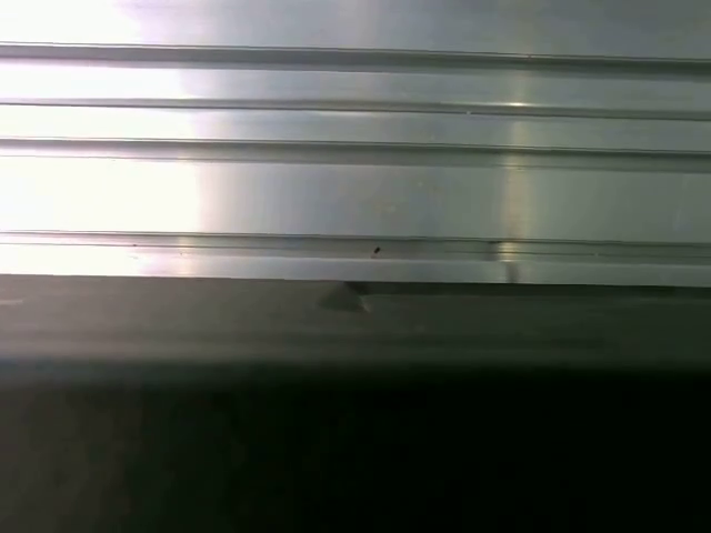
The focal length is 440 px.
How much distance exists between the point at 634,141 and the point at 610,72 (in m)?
0.032

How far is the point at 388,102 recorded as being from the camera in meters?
0.192

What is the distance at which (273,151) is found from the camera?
196 mm

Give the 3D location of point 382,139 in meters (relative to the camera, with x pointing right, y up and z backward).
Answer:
(0.012, 0.058, -0.192)

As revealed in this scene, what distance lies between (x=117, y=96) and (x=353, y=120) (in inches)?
4.12

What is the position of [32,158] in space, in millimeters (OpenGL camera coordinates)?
(-145, 52, -197)

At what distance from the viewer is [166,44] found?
18.7cm

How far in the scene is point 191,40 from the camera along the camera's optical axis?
18.7 cm

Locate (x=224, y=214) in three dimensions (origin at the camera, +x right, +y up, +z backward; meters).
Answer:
(-0.060, 0.027, -0.204)

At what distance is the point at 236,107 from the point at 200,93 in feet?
0.054

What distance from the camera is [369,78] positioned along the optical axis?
19.2 centimetres

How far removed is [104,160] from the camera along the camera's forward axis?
0.198 meters

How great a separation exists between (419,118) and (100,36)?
142 mm

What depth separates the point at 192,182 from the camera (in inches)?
7.89

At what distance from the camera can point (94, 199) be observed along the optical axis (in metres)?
0.201

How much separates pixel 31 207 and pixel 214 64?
10.7 centimetres

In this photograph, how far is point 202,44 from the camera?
18.8 cm

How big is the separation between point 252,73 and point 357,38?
0.048 metres
